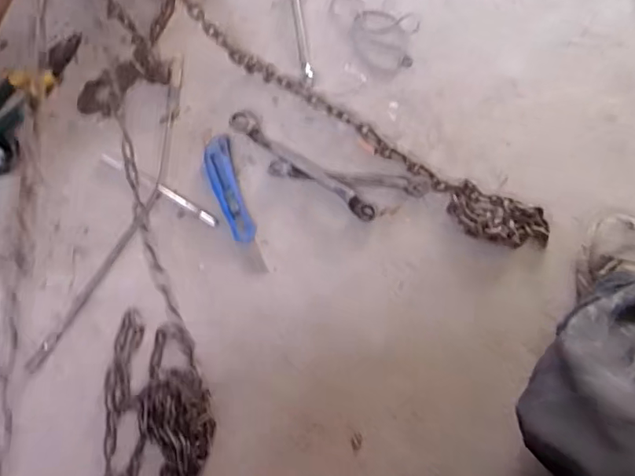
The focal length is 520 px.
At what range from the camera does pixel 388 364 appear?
719mm

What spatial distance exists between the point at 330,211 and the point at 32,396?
44.9 cm

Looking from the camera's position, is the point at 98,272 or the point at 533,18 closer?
the point at 98,272

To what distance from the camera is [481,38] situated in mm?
826

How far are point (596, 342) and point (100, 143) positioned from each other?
26.14 inches

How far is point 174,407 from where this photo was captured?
0.65 meters

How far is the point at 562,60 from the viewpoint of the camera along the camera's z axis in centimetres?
84.8

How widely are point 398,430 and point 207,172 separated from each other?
434mm

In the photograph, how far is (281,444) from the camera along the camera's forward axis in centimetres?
67.4

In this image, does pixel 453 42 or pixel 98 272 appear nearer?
pixel 98 272

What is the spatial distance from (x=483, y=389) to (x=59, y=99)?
718mm

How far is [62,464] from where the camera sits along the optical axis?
0.65 metres

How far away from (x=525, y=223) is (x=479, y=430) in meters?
0.29

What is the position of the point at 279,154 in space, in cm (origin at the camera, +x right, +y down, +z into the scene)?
(-5.5, -12.1, 75.1)

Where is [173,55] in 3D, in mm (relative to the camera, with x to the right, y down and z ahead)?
(-212, -269, 761)

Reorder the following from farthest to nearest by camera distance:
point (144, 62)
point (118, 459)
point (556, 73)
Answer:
point (556, 73) > point (144, 62) > point (118, 459)

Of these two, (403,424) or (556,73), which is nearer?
(403,424)

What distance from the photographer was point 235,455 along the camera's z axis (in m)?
0.66

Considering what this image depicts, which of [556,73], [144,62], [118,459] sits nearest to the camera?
[118,459]

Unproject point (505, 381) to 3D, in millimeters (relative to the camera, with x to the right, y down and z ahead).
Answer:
(253, 193, 717)

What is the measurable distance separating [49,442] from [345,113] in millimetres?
588

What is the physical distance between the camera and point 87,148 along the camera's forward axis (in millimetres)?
733

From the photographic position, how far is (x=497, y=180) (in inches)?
30.63
